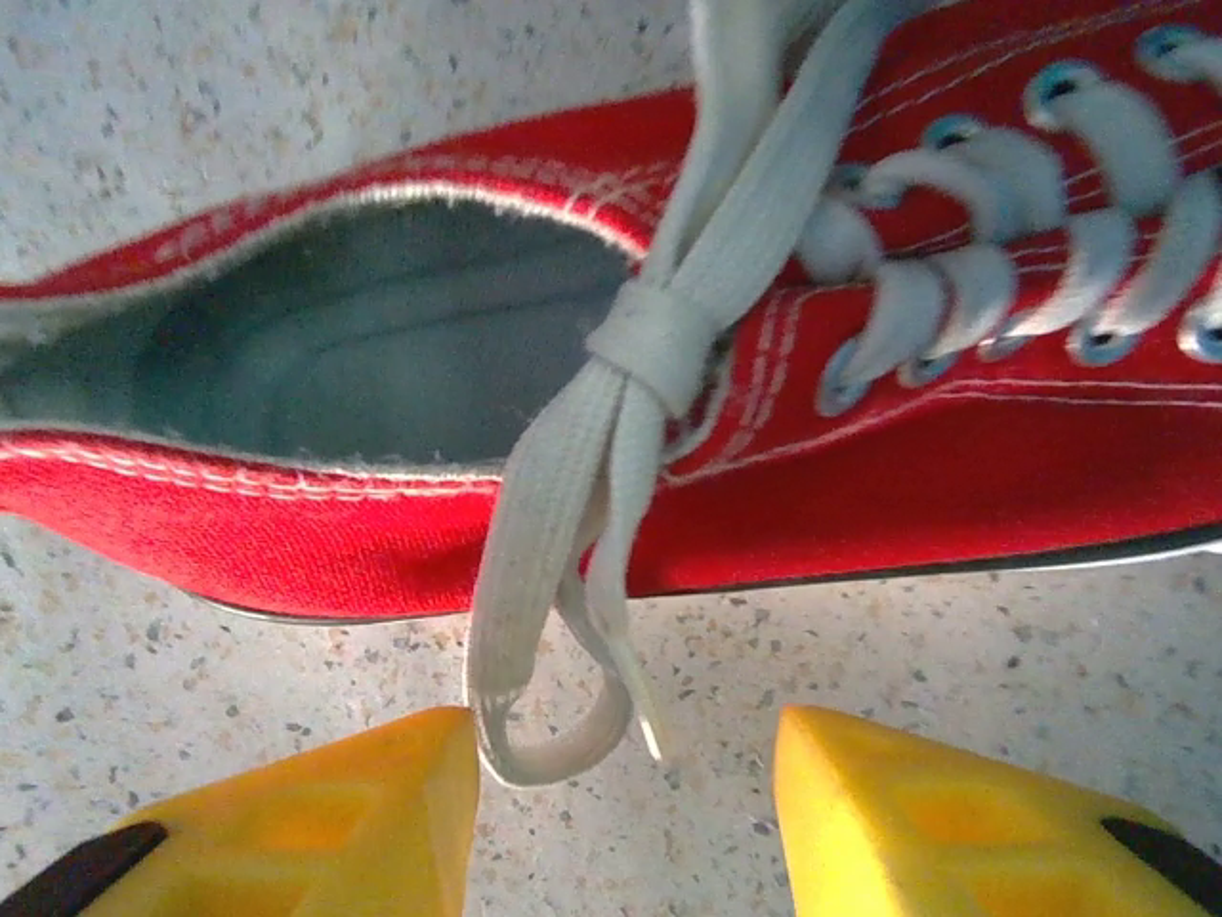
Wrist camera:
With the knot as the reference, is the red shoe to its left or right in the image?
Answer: Right
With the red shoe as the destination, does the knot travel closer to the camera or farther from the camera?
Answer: Farther
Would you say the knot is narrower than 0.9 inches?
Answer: Yes
